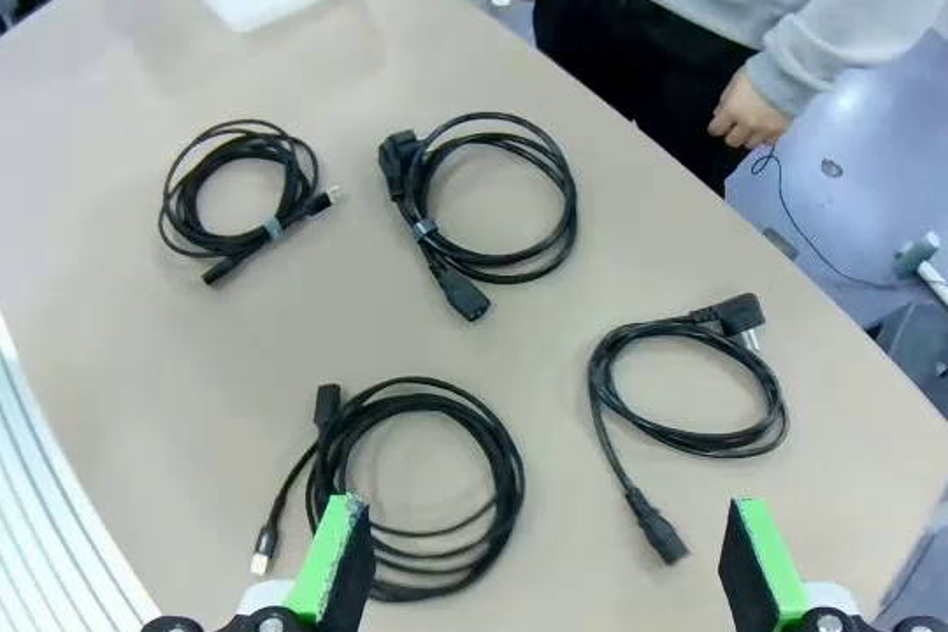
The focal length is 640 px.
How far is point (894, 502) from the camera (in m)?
0.48
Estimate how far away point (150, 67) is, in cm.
57.7
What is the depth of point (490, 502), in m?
0.43
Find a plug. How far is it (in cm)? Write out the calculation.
Location: (657, 527)
Edge pixels: (627, 490), (679, 559)
Span in the image = sqrt((679 - 627)**2 + (559 - 490)**2) = 86 px
Real span ~ 6.3 cm
Distance from the camera = focal length * real span / span in the image = 640 * 6.3 / 86 = 46.9 cm
